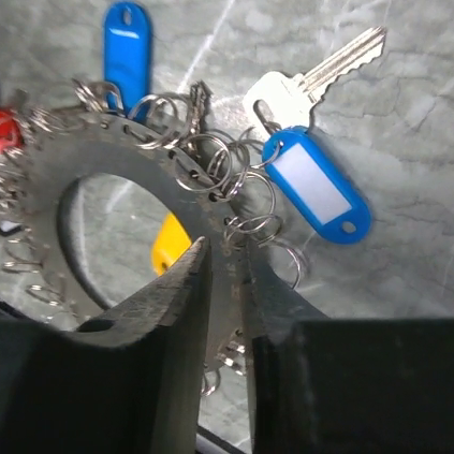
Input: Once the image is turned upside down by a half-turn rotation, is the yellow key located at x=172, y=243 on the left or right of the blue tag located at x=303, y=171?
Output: right
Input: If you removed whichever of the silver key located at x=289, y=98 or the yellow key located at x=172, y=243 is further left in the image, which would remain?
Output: the silver key
